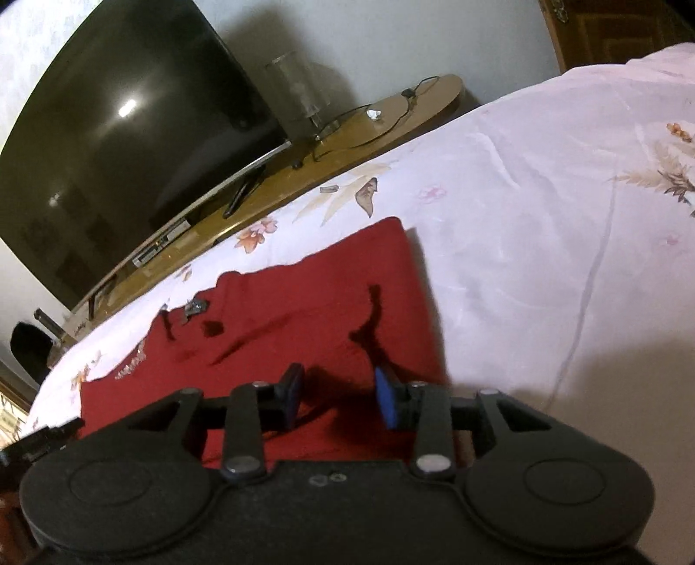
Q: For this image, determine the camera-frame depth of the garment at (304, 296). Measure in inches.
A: 8.3 in.
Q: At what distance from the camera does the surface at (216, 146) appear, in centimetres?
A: 71.6 cm.
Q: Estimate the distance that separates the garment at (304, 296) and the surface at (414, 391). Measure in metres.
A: 0.126 m.
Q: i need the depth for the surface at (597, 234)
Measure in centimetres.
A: 14.8 cm.
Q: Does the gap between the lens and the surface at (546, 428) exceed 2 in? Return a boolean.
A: True
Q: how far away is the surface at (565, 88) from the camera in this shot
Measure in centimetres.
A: 27.2 cm.
